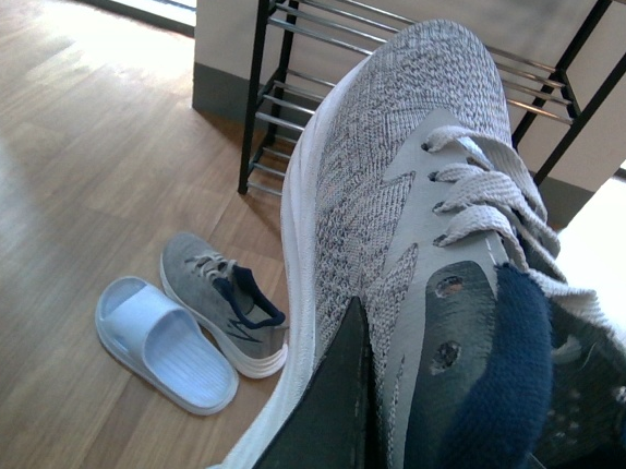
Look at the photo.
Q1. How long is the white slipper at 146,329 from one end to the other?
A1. It's about 24.7 centimetres long.

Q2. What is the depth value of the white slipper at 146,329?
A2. Roughly 58.9 centimetres.

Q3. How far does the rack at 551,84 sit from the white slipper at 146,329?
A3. Estimated: 74.8 centimetres.

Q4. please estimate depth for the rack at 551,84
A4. The depth is 74.2 centimetres.

